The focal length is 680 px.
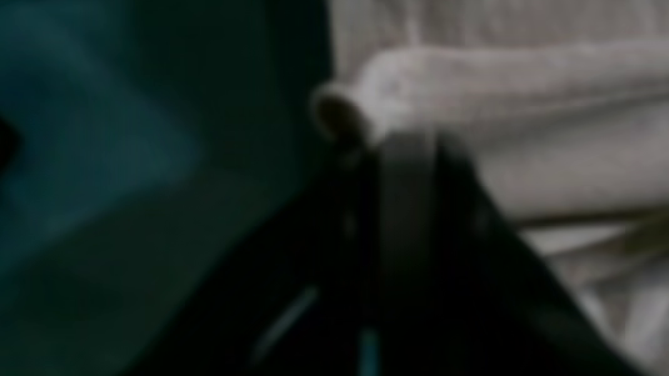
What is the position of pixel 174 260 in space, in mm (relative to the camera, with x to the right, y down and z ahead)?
(-34, 16, 150)

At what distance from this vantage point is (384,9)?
140 mm

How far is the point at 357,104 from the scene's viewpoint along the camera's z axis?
5.23 inches

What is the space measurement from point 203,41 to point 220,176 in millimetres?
28

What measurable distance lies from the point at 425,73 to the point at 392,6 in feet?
0.05

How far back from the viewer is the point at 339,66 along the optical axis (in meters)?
0.14

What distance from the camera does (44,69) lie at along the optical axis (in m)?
0.14

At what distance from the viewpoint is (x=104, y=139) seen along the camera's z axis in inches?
5.77

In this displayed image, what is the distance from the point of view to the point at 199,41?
14.5cm

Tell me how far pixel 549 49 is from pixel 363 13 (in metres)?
0.04

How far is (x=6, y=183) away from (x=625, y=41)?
0.435 feet

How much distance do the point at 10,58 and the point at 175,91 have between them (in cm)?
3.2

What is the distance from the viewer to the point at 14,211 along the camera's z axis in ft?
0.48

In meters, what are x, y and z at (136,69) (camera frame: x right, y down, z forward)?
(-0.040, -0.024, 0.145)

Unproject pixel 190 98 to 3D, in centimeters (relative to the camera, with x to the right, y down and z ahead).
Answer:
(-2.9, -1.8, 14.6)

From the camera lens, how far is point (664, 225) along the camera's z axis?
0.15 meters

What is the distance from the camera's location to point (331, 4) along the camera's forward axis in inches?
5.56
